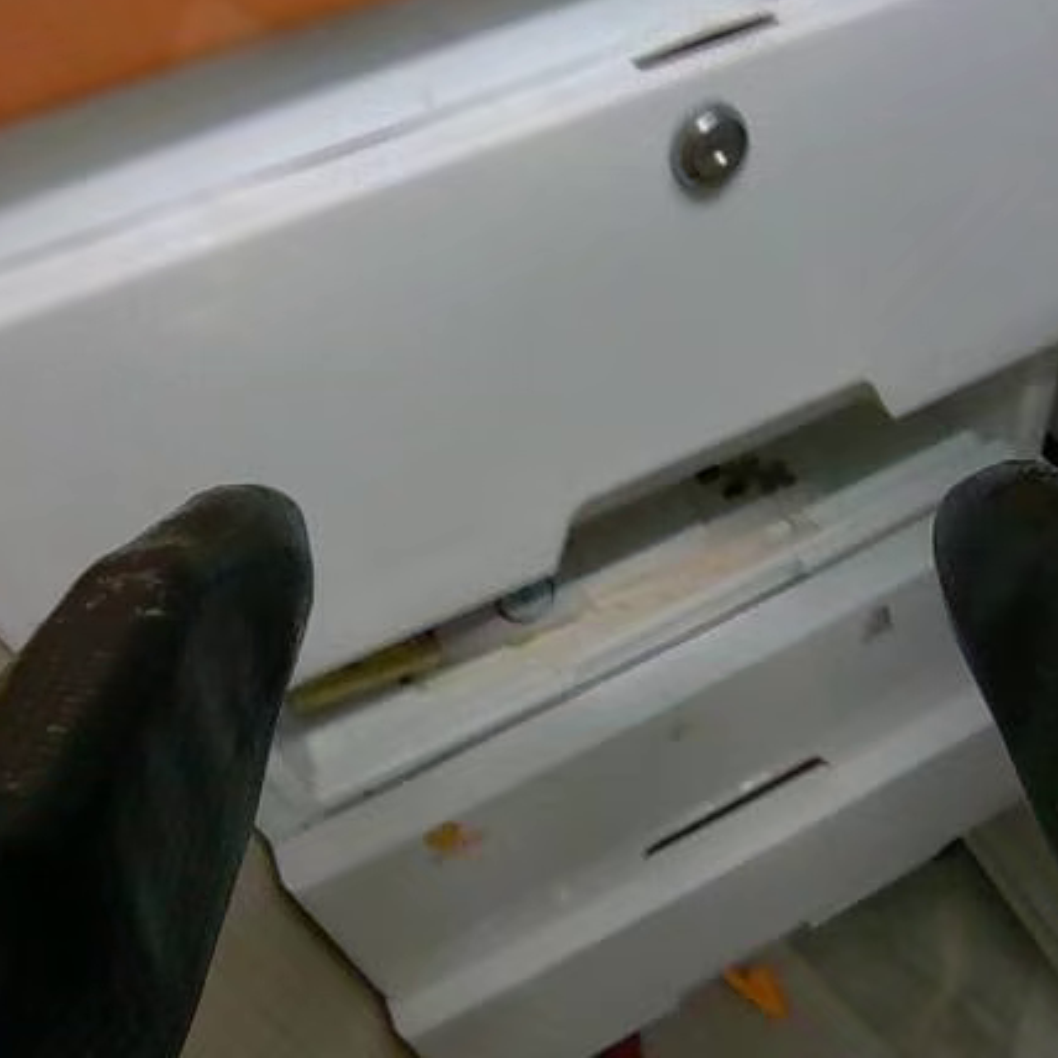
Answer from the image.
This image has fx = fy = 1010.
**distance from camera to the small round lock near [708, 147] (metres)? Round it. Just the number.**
0.24

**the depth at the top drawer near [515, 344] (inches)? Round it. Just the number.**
10

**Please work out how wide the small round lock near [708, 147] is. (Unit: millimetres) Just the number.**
21

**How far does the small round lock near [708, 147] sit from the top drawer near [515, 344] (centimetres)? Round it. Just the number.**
7

